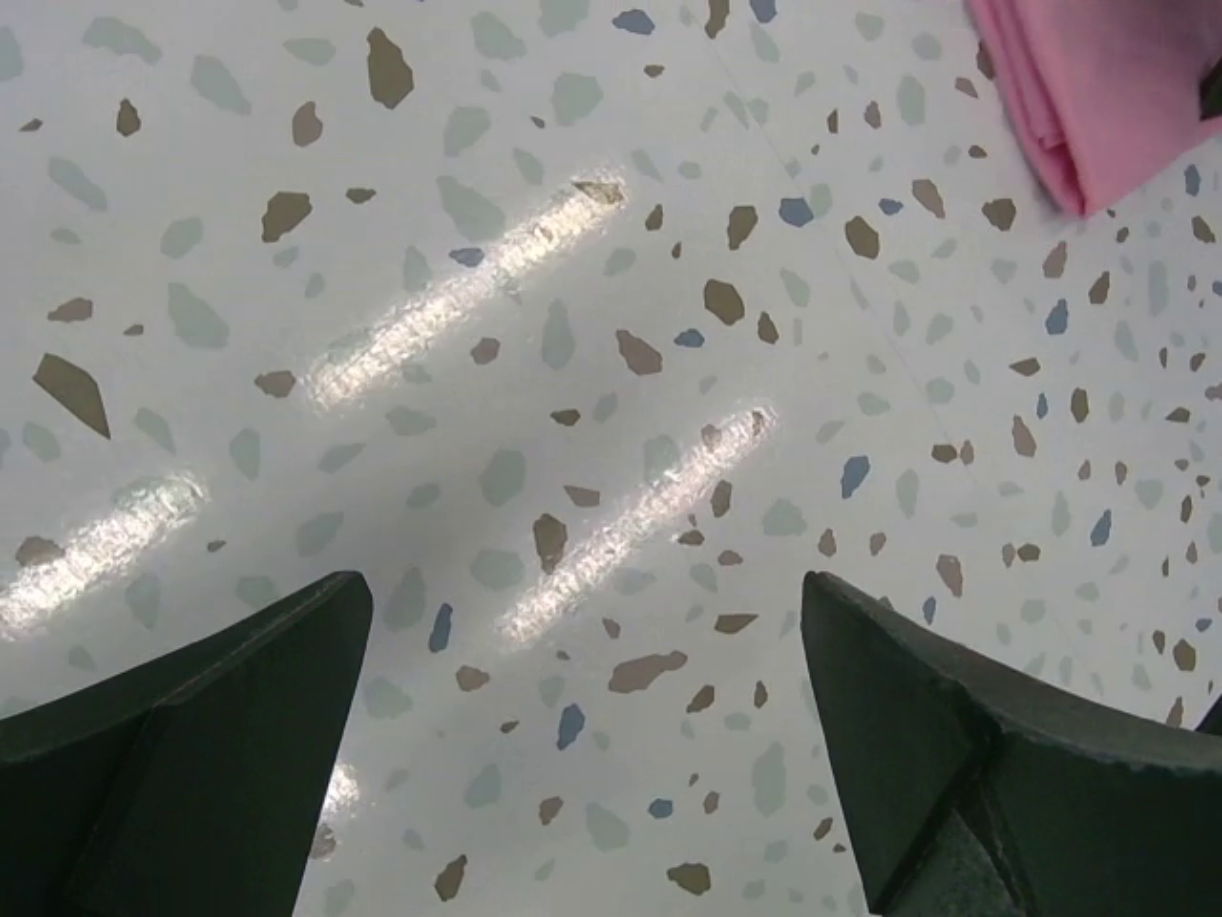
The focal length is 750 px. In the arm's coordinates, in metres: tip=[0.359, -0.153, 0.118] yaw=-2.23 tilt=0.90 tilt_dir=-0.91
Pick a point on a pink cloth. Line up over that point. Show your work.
Pink cloth: at (1096, 75)
Where the gripper would land: (495, 542)
Error right in the picture: about 0.265 m
Error up in the picture: about 0.204 m
Picture right, in the arm's axes = (cos(yaw), sin(yaw)) = (cos(-2.23), sin(-2.23)) = (-0.612, -0.790)
Picture up, in the arm's axes = (-sin(yaw), cos(yaw)) = (0.790, -0.612)
Move = error right * picture right + error up * picture up = 0.265 * (-0.612, -0.790) + 0.204 * (0.790, -0.612) = (-0.001, -0.334) m
New position = tip + move = (0.359, -0.153) + (-0.001, -0.334) = (0.358, -0.487) m
Length of the move = sqrt((-0.001)^2 + (-0.334)^2) = 0.334 m
Lined up already (within 0.02 m)? 0.334 >= 0.02, so no
